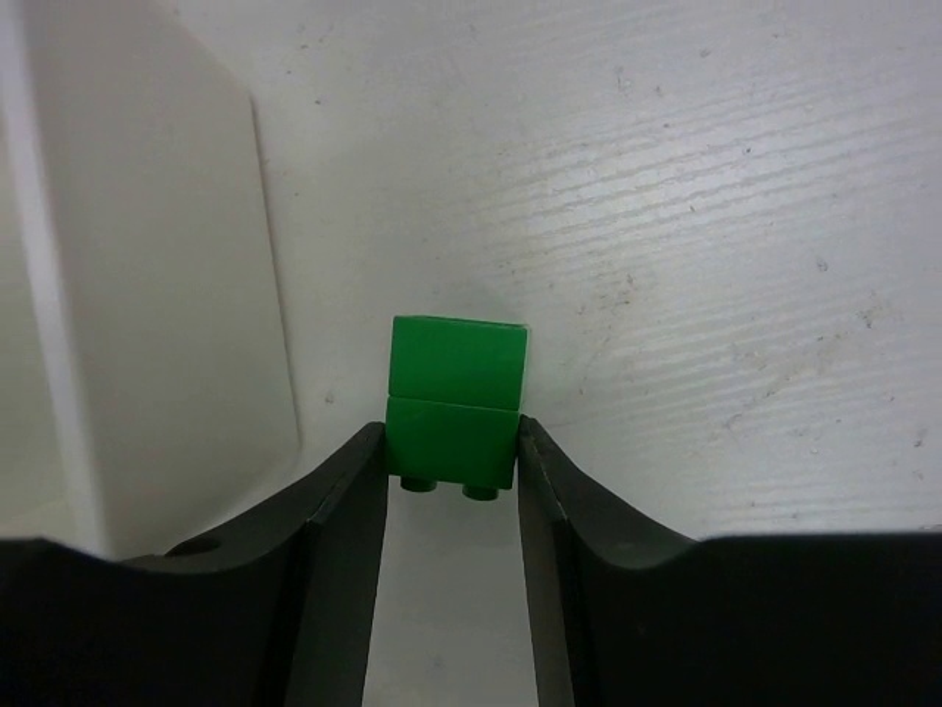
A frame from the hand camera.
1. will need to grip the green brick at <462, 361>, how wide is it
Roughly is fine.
From the image, the width of the green brick at <462, 361> is estimated at 0.02 m.
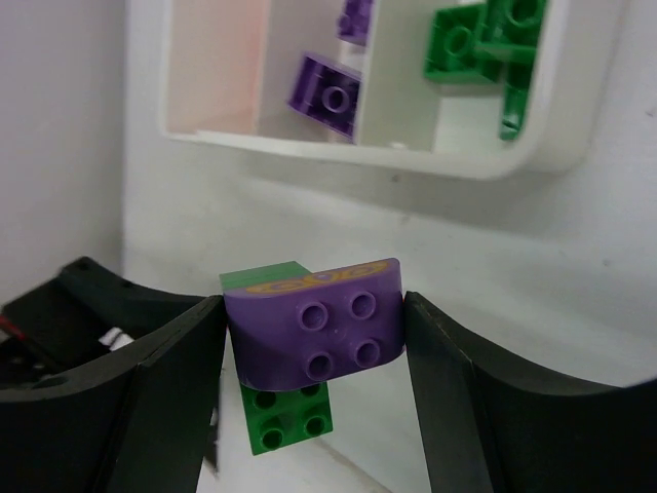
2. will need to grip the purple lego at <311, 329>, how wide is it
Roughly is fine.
From the image, the width of the purple lego at <311, 329> is estimated at 0.03 m.
